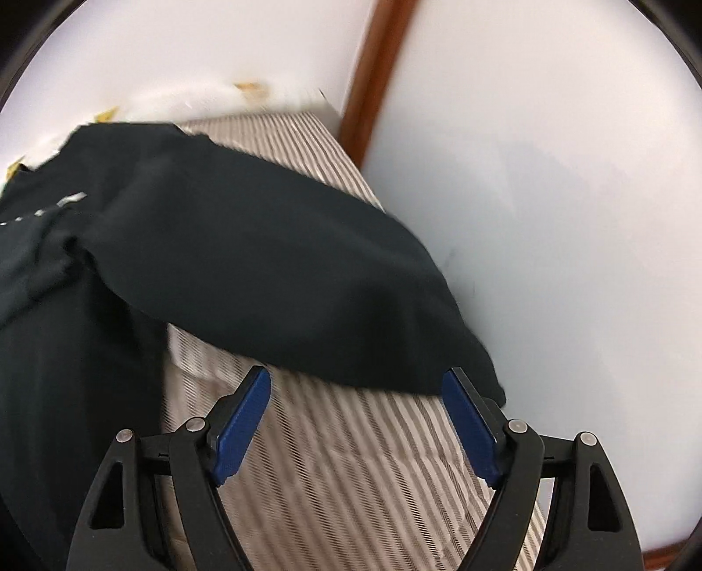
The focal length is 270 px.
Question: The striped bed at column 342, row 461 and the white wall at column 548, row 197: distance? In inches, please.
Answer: 11.3 in

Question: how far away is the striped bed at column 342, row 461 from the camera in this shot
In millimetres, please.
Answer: 127 mm

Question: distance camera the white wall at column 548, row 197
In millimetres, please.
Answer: 206 mm

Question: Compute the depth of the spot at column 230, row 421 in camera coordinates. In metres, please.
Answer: 0.072 m

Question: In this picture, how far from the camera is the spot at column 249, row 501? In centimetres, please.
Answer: 10.1 cm

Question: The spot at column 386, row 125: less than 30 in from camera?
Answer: yes

